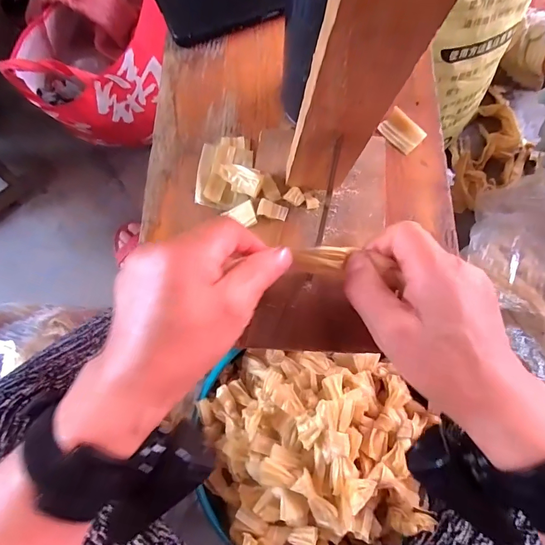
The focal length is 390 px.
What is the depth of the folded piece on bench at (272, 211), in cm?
28.3
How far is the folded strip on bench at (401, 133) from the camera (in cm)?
31.4
